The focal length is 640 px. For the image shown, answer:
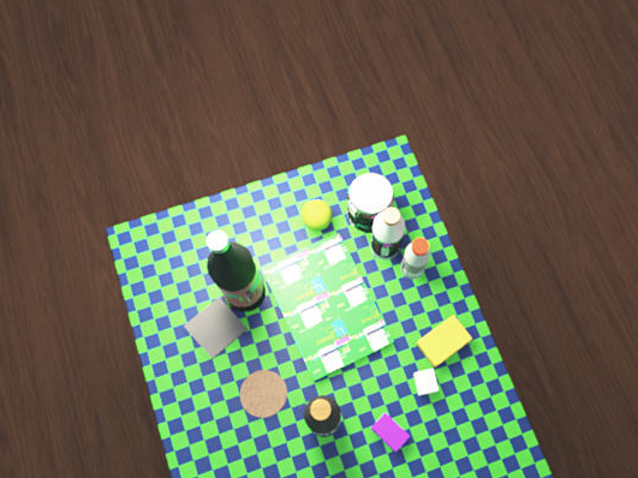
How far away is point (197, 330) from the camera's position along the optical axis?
120.9 centimetres

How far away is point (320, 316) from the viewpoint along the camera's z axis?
3.934ft

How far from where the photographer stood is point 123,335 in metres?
2.149

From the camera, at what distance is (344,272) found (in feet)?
4.025

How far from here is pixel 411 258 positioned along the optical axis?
1.141 m

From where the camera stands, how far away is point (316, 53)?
2.499m

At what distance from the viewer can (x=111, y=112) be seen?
7.986 feet

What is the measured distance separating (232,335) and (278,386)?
0.128 metres

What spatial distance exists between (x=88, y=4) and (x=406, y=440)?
7.301 ft

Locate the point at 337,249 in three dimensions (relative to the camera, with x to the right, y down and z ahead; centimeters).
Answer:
(3.6, 2.0, 124.3)

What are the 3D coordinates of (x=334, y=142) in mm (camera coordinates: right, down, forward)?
(59, -357, 2367)

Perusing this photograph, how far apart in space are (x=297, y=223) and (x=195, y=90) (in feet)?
4.445

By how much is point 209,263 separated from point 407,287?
1.310ft

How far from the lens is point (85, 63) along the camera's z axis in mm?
2509

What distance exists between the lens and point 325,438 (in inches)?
44.86

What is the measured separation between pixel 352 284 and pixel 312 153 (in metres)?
1.208

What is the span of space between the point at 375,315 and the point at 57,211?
1523 mm

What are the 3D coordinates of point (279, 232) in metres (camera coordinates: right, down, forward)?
(-0.078, -0.013, 1.276)
